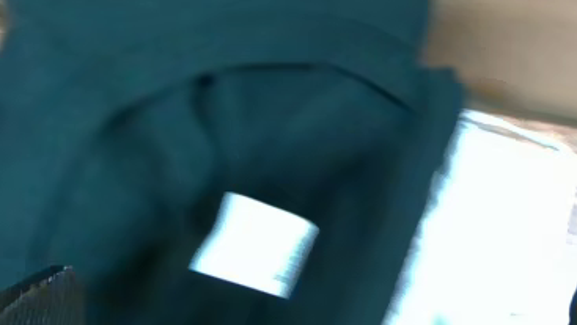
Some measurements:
Looking through the camera, the spot at pixel 428,206 is about 191mm away.
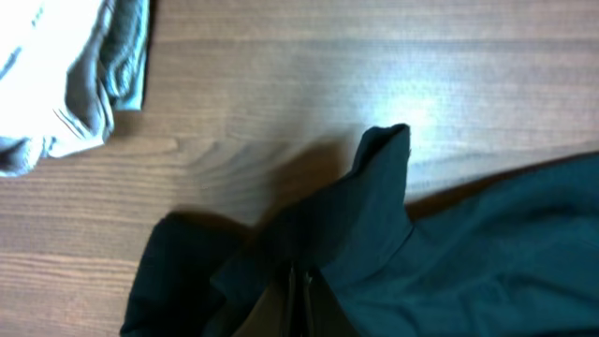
Looking through the camera, the spot at pixel 322,117 is about 266mm away.
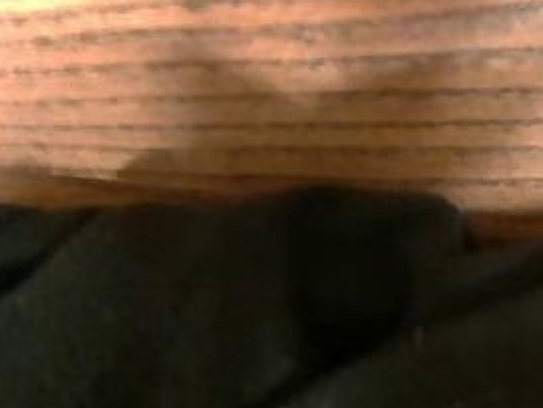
Looking through the camera, the spot at pixel 168,64 is about 120mm away.
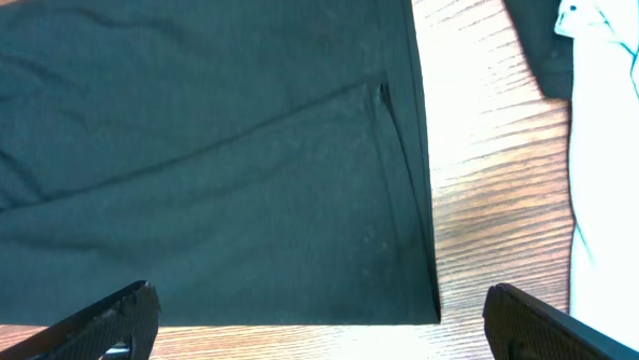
Looking through the camera, the spot at pixel 80,202 is about 340mm away.
